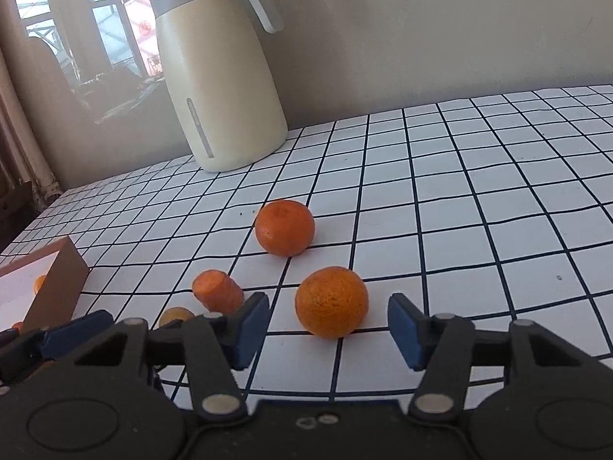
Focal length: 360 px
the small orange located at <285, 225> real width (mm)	42
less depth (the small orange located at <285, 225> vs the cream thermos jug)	small orange
